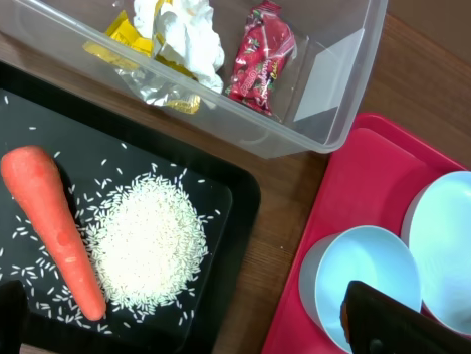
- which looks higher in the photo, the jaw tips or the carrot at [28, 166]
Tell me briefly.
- In the photo, the carrot at [28, 166] appears higher than the jaw tips.
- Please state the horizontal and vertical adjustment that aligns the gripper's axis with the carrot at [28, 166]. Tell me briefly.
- You'd move 4.7 inches to the left and 1.0 inches down.
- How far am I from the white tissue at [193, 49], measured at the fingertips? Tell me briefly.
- Around 9.6 inches, I'd say.
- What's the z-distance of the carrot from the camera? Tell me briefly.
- Around 9.6 inches.
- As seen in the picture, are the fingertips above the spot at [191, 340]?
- Yes.
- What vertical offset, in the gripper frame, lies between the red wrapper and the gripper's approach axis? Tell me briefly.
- About 2.0 inches up.
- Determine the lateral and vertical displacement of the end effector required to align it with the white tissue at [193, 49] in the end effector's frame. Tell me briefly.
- Shift 0.2 inches to the right and 2.0 inches up.
